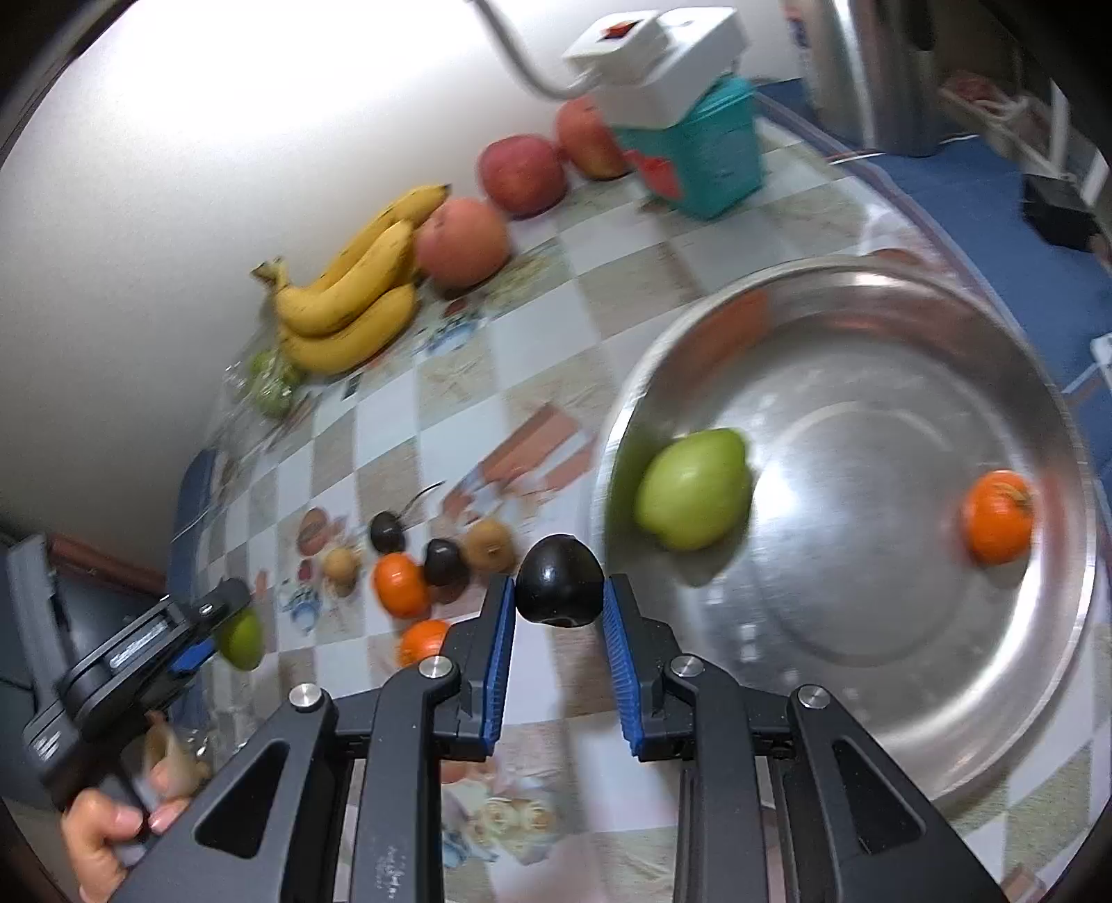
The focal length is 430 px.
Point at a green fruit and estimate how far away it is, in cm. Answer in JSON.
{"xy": [696, 487], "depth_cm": 15.0}
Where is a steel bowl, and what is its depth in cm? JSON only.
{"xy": [874, 387], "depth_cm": 15.4}
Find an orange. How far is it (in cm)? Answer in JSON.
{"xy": [399, 581], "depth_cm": 20.9}
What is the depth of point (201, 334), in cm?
41.0
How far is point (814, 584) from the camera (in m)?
0.147
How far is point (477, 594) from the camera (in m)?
0.220
